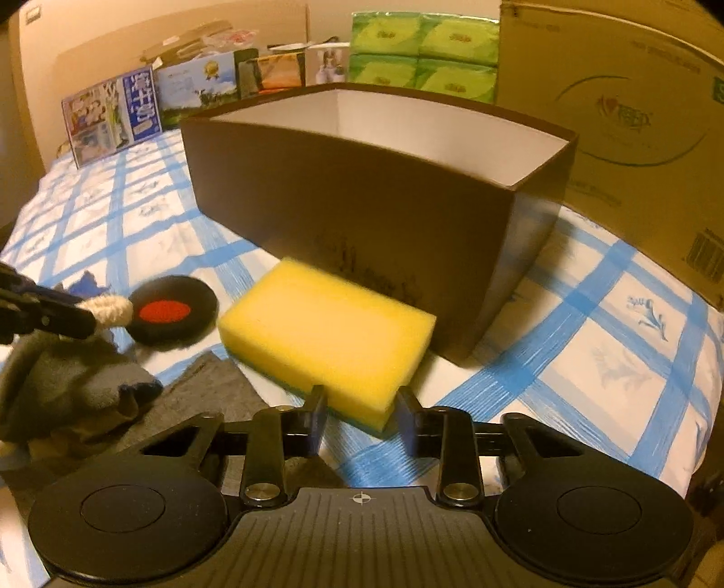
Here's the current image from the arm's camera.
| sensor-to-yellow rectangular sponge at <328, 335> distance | 16.2 cm |
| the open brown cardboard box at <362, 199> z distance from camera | 18.1 cm |
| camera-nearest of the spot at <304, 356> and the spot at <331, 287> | the spot at <304, 356> |
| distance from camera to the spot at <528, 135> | 29.3 cm |
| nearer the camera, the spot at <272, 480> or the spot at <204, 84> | the spot at <272, 480> |
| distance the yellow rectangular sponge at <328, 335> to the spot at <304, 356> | 1.6 cm |
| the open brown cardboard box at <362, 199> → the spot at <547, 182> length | 11.9 cm |
